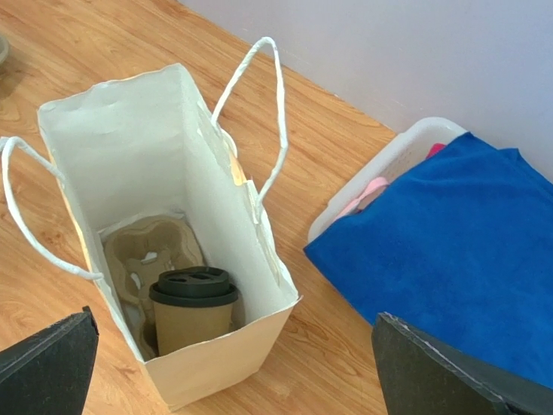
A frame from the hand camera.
Relative to the end effector, the takeout coffee at (194, 304) falls on the left.
The side-to-side move that centers the gripper on the open paper bag at (157, 123) is 7.1 centimeters left.
The fingertips would come level with the open paper bag at (157, 123) after a forward move of 29.1 centimeters.
